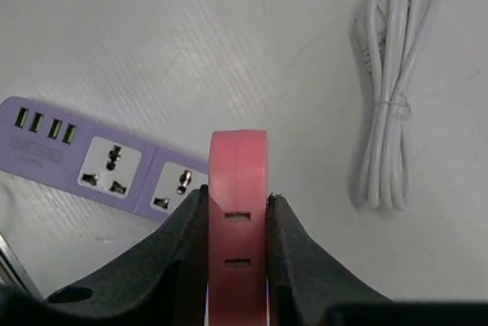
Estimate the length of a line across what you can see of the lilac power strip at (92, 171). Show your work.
Physical size ~ 4.9 cm
Edge pixels: (84, 197), (108, 127)
Apparent size = sqrt((108 - 84)**2 + (197 - 127)**2) = 74 px
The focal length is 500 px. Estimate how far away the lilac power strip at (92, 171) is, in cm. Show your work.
Distance = focal length * physical size / apparent size = 500 * 4.9 / 74 = 33.1 cm
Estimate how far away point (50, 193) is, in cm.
35.4
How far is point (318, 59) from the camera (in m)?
0.385
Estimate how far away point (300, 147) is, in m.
0.384
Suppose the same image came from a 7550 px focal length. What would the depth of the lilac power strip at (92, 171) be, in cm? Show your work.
Distance = focal length * physical size / apparent size = 7550 * 4.9 / 74 = 499.9 cm
